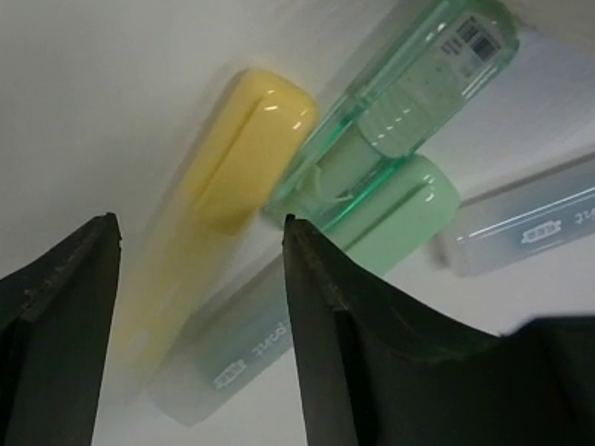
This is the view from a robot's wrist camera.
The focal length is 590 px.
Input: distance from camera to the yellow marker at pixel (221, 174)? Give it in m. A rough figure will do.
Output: 0.16
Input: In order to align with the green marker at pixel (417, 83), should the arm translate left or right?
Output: right
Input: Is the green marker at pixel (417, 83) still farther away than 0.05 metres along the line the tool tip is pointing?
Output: Nope.
